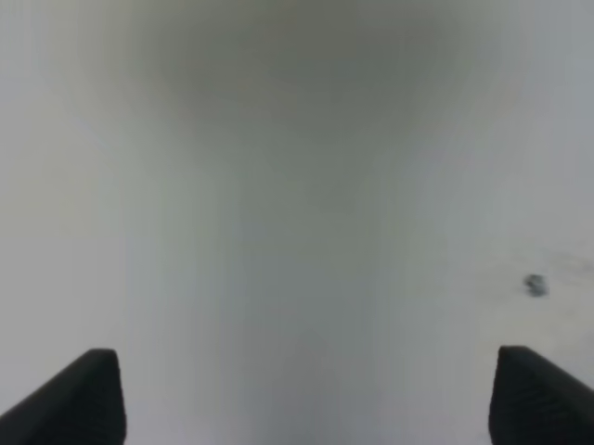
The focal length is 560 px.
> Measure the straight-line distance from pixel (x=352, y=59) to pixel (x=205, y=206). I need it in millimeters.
roughly 96 millimeters
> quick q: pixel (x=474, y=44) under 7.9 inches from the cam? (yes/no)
no
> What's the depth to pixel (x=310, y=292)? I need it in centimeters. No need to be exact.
roughly 27 centimeters
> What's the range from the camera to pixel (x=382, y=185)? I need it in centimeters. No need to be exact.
roughly 26 centimeters
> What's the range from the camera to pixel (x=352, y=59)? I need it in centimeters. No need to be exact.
roughly 26 centimeters
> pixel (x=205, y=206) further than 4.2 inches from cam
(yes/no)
yes
